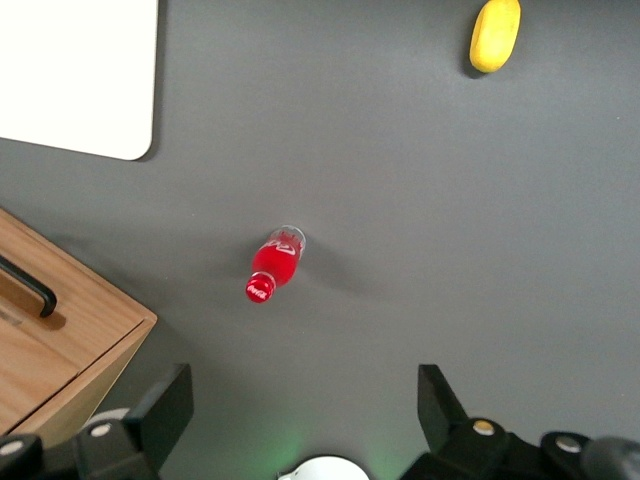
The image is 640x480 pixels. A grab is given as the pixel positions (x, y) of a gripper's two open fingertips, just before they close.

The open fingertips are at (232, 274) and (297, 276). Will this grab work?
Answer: Yes

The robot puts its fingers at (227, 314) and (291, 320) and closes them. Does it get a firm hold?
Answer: No

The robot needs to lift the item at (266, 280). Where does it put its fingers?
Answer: [[250, 258], [287, 293]]

